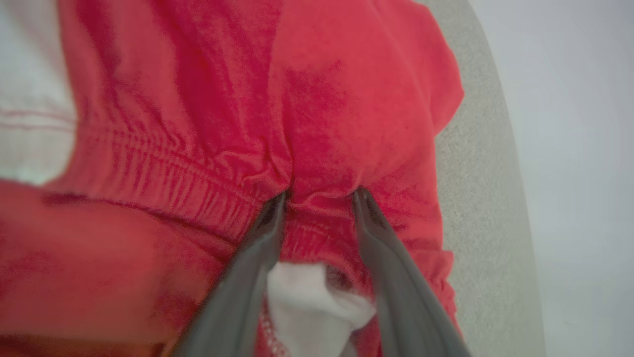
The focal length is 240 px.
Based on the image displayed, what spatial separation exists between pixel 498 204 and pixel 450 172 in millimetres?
61

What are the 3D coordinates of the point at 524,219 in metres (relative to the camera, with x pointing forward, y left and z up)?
(0.182, -0.163, -0.023)

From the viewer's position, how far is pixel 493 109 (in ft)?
0.488

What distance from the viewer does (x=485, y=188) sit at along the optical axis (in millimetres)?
138

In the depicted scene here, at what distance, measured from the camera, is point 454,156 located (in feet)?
0.395

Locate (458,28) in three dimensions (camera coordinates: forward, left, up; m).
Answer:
(0.132, -0.081, 0.091)

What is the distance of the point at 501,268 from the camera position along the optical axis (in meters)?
0.157

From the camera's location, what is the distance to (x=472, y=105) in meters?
0.135

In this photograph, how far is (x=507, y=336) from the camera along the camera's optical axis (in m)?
0.172

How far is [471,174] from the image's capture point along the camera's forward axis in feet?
0.424

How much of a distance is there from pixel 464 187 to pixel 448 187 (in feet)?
0.046

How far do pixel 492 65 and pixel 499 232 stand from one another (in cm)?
10.9

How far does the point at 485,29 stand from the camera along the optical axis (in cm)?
15.2

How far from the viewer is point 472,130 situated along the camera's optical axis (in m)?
0.133

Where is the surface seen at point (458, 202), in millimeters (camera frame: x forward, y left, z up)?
(121, -73, -7)
